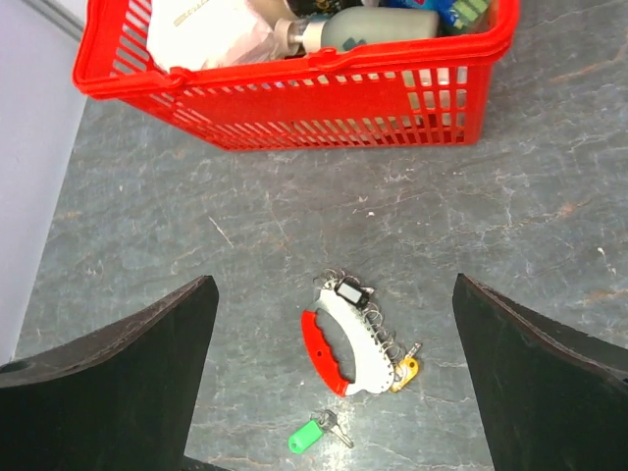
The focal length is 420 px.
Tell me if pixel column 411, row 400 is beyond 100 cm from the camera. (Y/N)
N.
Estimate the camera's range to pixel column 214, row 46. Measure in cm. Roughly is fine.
Somewhere near 47 cm.
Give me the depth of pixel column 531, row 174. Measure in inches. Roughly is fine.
About 19 in.
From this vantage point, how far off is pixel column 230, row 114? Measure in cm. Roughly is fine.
I'd say 50 cm.
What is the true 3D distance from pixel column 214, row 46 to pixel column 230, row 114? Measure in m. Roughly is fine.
About 0.07 m, straight-line.
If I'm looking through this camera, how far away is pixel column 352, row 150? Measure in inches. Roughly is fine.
23 in.
